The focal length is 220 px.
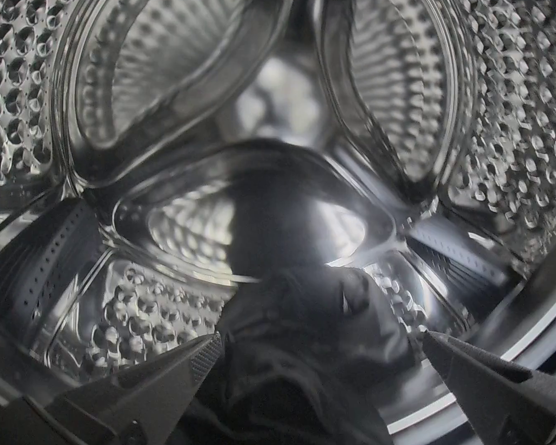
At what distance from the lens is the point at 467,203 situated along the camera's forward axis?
219 millimetres

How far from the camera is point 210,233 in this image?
0.943 ft

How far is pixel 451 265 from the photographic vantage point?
0.623 ft

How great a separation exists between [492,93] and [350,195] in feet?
0.75

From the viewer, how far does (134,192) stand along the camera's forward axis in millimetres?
255

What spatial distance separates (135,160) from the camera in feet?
0.78

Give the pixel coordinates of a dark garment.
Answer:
[311,356]

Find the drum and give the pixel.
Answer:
(268, 100)

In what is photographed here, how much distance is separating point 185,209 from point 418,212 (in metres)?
0.32

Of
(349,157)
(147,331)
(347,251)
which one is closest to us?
(147,331)

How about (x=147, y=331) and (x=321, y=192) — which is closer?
(x=147, y=331)

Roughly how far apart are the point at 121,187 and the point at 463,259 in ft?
1.34

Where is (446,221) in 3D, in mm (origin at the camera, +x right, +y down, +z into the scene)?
(223, -3, 234)

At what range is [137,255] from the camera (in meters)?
0.26

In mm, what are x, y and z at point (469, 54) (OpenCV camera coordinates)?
(221, -211, 154)

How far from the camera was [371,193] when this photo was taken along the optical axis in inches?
10.85

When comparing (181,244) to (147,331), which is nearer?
(147,331)

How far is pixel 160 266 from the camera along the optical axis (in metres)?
0.27

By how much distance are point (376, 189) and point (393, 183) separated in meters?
0.03
